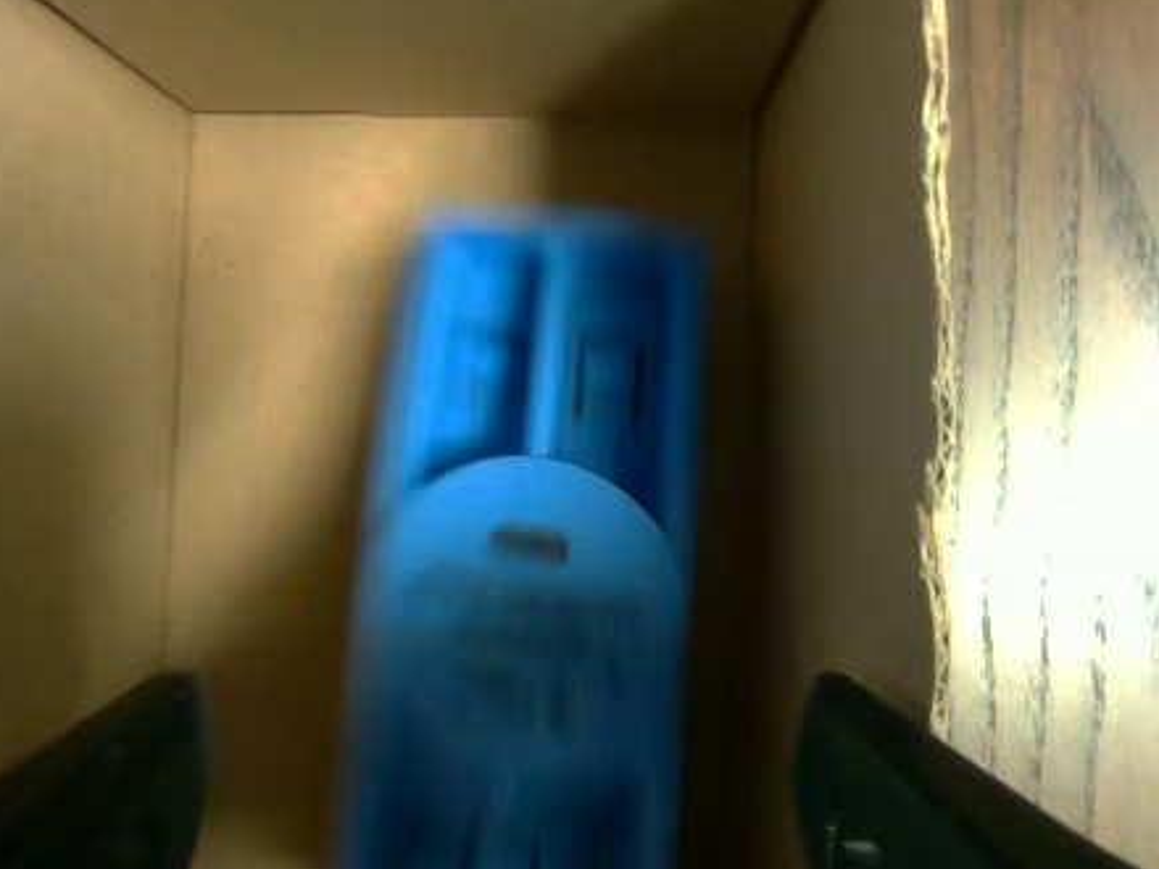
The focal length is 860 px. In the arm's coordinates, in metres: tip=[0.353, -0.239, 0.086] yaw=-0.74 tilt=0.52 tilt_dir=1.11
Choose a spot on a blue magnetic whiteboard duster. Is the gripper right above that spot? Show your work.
Blue magnetic whiteboard duster: at (525, 564)
Spot straight below the gripper: (527, 640)
Error right in the image: about -0.001 m
Error up in the image: about 0.011 m
Image right, in the arm's axes = (cos(yaw), sin(yaw)) = (cos(-0.74), sin(-0.74)) = (0.738, -0.674)
Image up, in the arm's axes = (-sin(yaw), cos(yaw)) = (0.674, 0.738)
Move = error right * image right + error up * image up = -0.001 * (0.738, -0.674) + 0.011 * (0.674, 0.738) = (0.007, 0.009) m
Target = tip + move = (0.353, -0.239) + (0.007, 0.009) = (0.360, -0.230) m
Length of the move = sqrt(0.007^2 + 0.009^2) = 0.011 m
Lined up (within 0.02 m)? 0.011 < 0.02, so yes
